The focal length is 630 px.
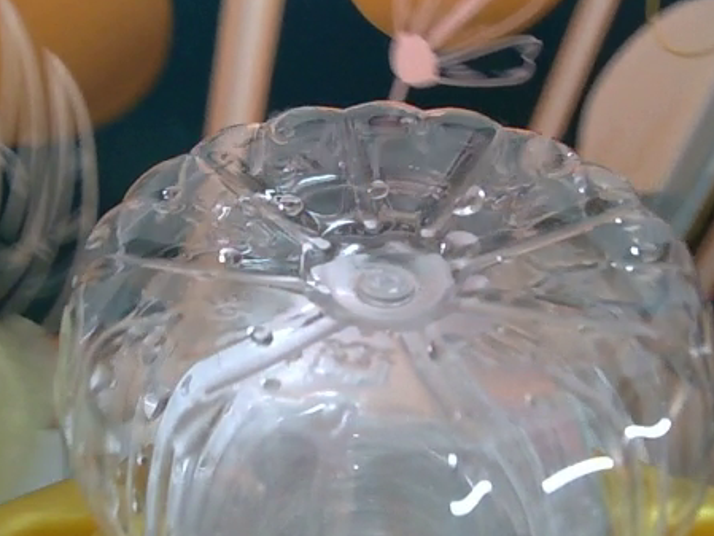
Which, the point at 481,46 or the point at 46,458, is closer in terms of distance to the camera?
the point at 46,458

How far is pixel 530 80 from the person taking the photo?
25.19 inches

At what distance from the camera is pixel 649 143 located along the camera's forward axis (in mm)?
773

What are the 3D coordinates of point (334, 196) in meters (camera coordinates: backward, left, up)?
(-0.089, 0.003, 0.010)

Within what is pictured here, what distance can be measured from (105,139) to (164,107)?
5.3cm

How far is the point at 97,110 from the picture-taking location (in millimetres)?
484

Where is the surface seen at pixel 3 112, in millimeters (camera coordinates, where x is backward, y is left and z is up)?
(-457, 259, 114)

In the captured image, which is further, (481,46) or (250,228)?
(481,46)

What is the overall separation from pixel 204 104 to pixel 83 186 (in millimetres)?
120

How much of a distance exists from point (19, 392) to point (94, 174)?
0.853ft

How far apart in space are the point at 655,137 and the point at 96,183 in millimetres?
644

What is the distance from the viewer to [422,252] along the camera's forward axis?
0.08 metres

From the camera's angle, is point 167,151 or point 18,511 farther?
point 167,151

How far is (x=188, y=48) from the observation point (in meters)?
0.48

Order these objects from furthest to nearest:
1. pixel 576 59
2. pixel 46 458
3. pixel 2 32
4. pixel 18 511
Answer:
pixel 576 59
pixel 2 32
pixel 46 458
pixel 18 511

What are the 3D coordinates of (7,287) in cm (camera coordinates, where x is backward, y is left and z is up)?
(-53.7, 29.9, -1.6)

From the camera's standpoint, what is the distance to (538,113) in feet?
2.20

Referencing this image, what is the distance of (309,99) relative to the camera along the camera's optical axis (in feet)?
1.81

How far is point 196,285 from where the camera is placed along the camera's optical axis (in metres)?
0.08

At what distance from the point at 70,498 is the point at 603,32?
2.272ft

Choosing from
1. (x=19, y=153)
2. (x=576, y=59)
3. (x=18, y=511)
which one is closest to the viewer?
(x=18, y=511)

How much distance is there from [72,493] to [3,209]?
495 mm

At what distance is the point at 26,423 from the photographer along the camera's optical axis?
0.28 metres
